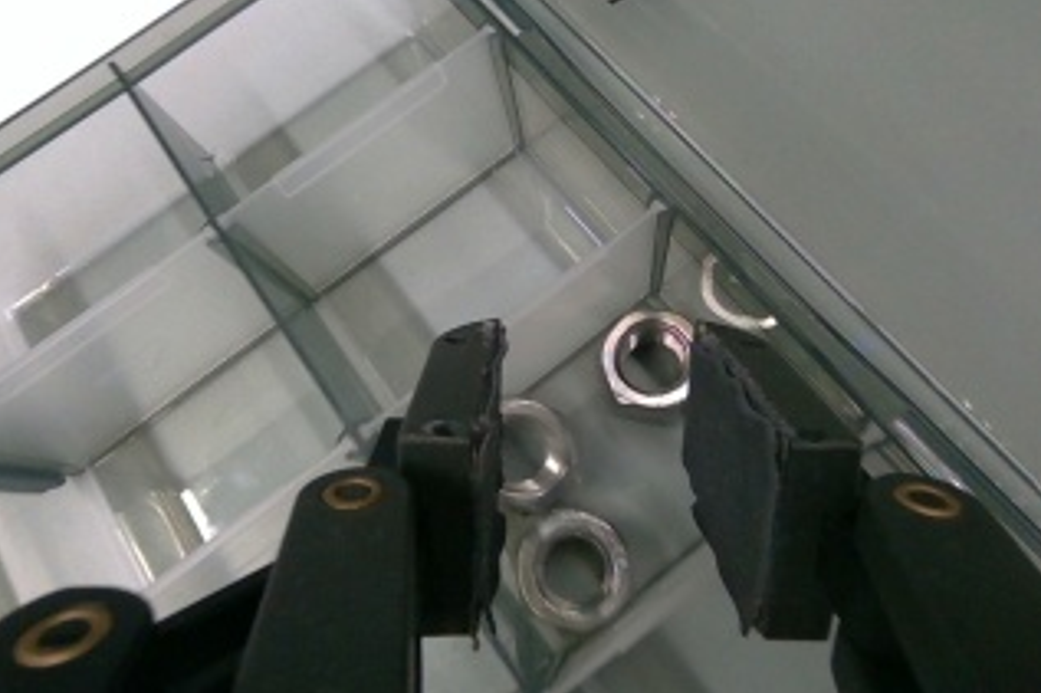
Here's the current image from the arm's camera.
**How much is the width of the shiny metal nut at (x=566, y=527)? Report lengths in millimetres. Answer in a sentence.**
The shiny metal nut at (x=566, y=527) is roughly 22mm across.

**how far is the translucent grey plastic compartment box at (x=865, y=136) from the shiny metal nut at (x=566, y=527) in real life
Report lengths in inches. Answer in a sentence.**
The estimated distance from the translucent grey plastic compartment box at (x=865, y=136) to the shiny metal nut at (x=566, y=527) is 4.3in.

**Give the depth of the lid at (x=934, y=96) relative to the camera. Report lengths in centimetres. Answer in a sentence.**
The z-distance from the camera to the lid at (x=934, y=96) is 16.1cm.

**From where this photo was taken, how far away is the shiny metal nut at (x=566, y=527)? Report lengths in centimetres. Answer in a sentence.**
The range from the camera to the shiny metal nut at (x=566, y=527) is 13.9cm.

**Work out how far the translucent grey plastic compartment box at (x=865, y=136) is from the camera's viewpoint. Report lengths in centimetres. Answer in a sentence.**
In camera coordinates, the translucent grey plastic compartment box at (x=865, y=136) has a depth of 16.1cm.

